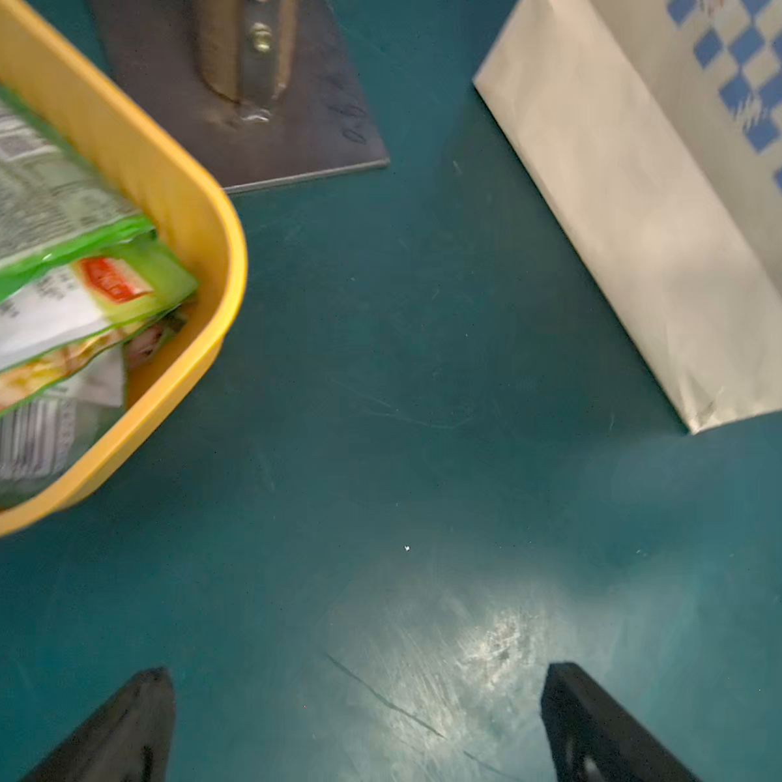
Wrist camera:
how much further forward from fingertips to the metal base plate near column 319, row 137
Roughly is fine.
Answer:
24 centimetres
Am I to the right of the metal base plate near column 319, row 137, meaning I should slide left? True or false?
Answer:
true
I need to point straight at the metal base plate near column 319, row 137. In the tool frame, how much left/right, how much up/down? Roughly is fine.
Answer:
left 2 centimetres, up 11 centimetres
